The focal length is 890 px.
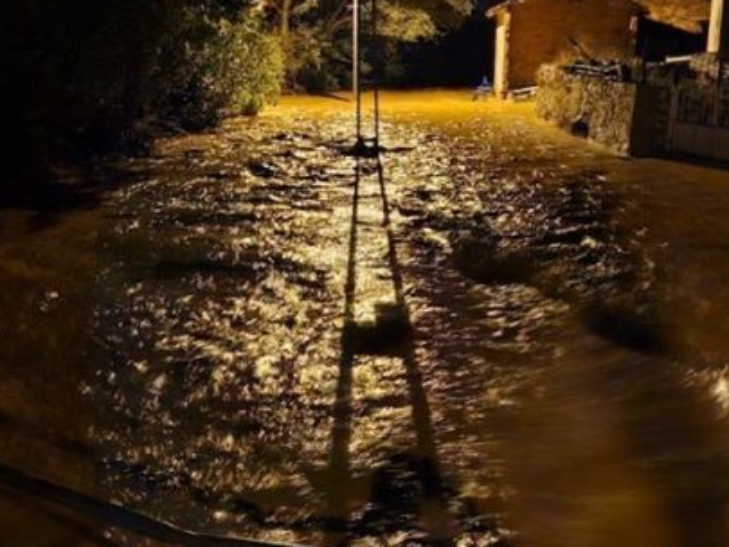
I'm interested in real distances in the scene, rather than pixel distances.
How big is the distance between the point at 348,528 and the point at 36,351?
351 cm

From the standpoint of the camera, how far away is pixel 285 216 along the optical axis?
12251 millimetres

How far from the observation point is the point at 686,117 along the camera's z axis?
16126 millimetres

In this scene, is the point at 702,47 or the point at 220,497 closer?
the point at 220,497

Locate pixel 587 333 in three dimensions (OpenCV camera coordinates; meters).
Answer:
(1.98, 0.54, 7.80)

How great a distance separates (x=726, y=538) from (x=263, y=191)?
10139mm

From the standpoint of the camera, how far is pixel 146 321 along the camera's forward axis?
27.4 ft

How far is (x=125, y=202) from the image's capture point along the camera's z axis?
12.9 m

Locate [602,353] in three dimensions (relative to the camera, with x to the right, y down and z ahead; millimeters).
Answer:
(1994, 672, 7356)

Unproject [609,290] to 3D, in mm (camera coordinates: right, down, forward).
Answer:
(2432, 169, 8709)

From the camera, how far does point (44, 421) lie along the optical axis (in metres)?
6.38

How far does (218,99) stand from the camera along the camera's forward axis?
72.1 ft

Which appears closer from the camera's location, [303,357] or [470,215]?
[303,357]

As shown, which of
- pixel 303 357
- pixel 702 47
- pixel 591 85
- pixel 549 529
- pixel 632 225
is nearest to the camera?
pixel 549 529

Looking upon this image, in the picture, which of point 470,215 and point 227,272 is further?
point 470,215

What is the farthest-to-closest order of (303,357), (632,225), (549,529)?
(632,225), (303,357), (549,529)

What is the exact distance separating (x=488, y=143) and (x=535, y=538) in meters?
14.9

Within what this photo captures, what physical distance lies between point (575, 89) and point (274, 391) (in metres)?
15.3

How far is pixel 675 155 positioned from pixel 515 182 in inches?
145

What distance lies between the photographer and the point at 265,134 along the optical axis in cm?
2071

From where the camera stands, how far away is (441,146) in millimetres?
18788

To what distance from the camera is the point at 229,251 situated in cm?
1049

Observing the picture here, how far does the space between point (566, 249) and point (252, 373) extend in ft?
14.7
